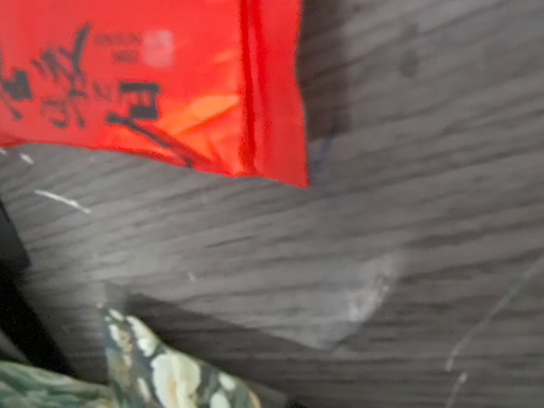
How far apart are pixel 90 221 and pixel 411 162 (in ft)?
0.284

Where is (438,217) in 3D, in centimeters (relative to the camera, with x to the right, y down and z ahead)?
(2.7, 0.2, 7.1)

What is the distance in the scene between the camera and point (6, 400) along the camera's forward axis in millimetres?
139

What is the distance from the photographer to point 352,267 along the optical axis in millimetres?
84

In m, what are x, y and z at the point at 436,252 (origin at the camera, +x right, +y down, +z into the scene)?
(0.027, 0.008, 0.073)

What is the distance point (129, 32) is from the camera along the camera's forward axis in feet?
0.265

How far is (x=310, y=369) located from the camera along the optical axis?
9.7cm

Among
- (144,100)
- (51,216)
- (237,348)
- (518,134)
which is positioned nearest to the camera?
(518,134)

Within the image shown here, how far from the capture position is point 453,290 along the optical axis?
74 millimetres

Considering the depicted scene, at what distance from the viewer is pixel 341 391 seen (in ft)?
0.309

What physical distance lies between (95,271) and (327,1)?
0.093m

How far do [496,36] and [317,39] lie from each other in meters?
0.028

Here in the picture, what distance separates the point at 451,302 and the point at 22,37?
9.3 centimetres

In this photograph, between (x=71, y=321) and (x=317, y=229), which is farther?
(x=71, y=321)

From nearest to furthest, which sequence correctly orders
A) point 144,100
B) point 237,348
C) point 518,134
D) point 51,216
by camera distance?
1. point 518,134
2. point 144,100
3. point 237,348
4. point 51,216

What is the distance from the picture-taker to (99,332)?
0.137 metres

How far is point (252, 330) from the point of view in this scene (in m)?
0.104

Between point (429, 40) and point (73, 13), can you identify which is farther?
point (73, 13)

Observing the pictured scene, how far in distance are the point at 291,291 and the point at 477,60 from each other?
0.054m

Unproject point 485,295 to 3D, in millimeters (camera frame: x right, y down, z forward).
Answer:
(35, 14, 71)

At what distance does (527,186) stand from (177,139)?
0.057m

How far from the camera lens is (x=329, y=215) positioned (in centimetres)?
8.3
